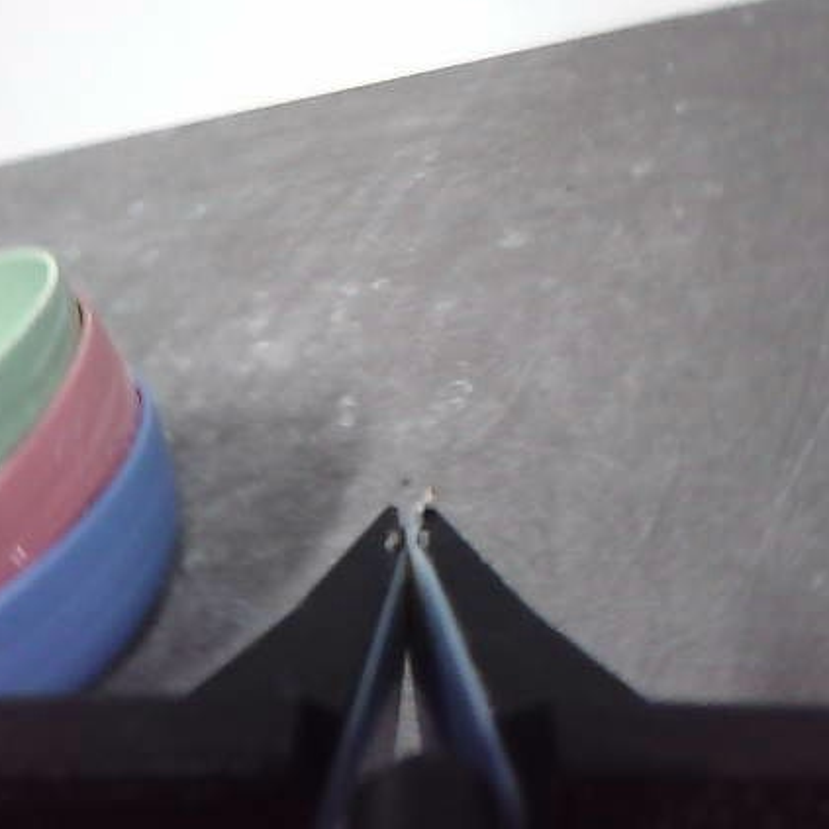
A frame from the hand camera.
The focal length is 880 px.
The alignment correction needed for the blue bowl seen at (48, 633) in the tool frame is 3.9 inches to the left and 3.4 inches down.
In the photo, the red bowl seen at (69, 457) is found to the left of the gripper.
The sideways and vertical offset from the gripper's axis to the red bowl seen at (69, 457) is 3.7 inches to the left and 1.7 inches down.
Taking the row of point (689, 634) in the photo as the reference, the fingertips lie above it.
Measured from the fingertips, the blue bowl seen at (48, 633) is 6.2 inches away.
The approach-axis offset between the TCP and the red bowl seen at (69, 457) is 4.1 inches.
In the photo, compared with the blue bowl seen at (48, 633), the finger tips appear higher.
